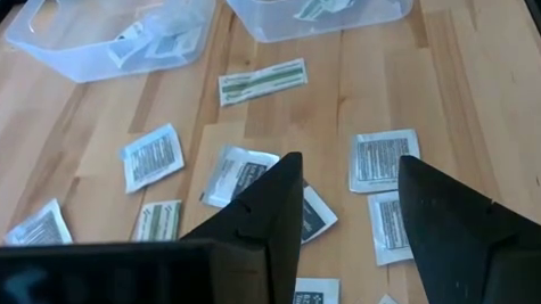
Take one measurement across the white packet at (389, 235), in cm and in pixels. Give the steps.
Real size ~ 4.7 cm
Endpoints: (379, 194), (395, 260)
Apparent size = sqrt((395 - 379)**2 + (260 - 194)**2) = 68 px
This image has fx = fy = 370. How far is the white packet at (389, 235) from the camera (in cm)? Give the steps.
Distance = focal length * real size / apparent size = 370 * 4.7 / 68 = 25.6 cm
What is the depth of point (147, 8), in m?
0.495
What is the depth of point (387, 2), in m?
0.360
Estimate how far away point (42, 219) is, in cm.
33.4
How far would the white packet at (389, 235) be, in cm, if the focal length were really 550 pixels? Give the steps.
Distance = focal length * real size / apparent size = 550 * 4.7 / 68 = 38.0 cm
